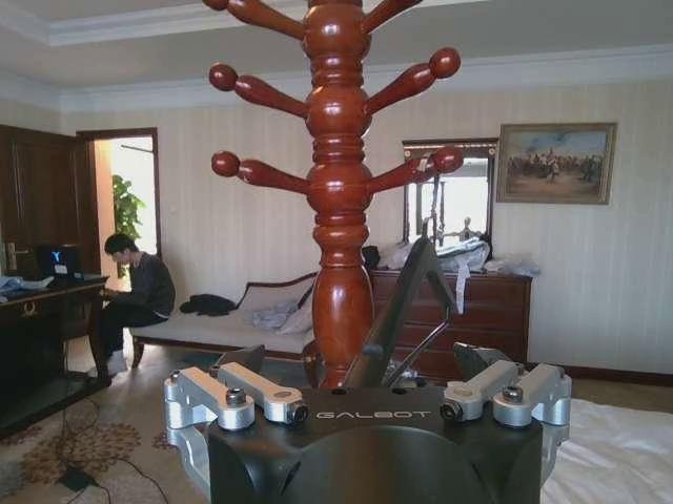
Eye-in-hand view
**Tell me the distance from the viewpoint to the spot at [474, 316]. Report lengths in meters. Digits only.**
3.018

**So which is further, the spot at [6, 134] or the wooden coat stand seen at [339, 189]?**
spot at [6, 134]

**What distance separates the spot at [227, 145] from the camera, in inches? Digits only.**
152.0

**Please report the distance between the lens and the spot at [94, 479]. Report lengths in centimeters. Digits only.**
203.6

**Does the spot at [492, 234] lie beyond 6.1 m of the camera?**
No.

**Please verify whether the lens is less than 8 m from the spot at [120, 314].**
Yes.

